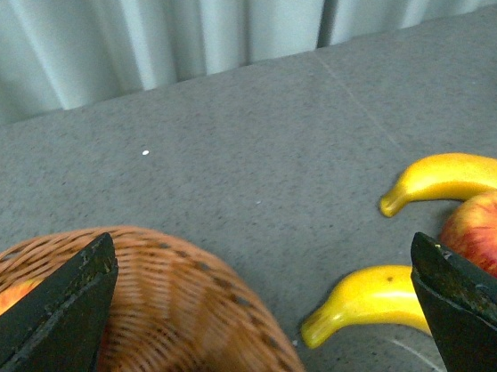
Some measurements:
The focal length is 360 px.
- In 'from the camera, the banana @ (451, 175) is on the ___ of the apple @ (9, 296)', which option is correct, right or left?
- right
- If someone accidentally deleted half the image and the banana survived, which half went, left or right?
- left
- If a tool sits on the left side of the apple in the camera's view and pushes it sideways, will the apple move away from the gripper?
- no
